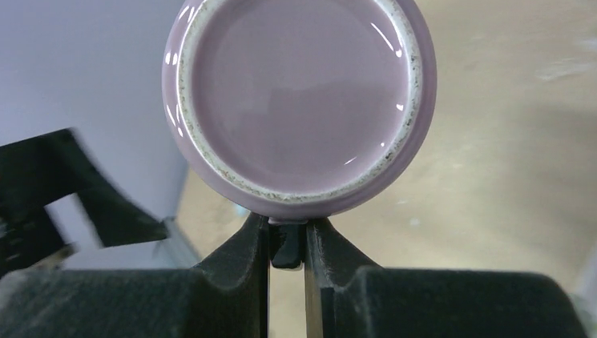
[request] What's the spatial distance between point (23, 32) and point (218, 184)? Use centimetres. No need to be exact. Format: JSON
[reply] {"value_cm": 58}
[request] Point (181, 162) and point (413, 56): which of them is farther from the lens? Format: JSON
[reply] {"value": "point (181, 162)"}
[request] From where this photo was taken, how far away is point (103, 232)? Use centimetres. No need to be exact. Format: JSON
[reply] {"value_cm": 27}
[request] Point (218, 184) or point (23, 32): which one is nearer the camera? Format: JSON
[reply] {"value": "point (218, 184)"}
